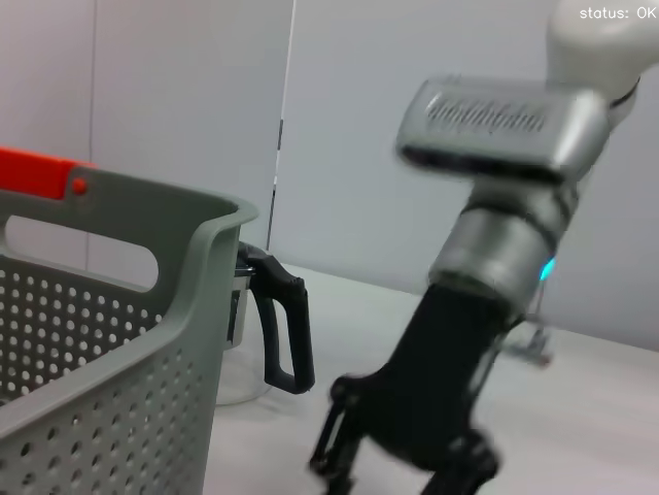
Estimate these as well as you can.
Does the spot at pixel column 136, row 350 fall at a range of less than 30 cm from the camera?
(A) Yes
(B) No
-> A
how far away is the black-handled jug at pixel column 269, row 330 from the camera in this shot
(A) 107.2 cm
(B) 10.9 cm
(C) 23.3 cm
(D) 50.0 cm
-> D
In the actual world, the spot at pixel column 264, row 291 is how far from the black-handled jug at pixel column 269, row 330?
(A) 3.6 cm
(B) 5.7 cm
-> A
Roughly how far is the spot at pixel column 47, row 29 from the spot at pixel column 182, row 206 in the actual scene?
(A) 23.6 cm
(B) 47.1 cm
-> A
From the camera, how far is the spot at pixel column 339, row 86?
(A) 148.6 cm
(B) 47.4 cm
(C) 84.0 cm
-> C
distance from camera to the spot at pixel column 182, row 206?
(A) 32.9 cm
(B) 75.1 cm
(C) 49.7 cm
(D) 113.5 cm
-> A
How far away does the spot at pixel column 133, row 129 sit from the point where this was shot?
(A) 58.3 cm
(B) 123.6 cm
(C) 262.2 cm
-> A
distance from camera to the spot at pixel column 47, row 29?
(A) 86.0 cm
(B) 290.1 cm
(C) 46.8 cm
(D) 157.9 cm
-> C
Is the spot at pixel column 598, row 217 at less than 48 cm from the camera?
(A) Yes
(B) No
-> B
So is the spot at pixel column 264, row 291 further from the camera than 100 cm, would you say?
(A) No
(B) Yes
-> A
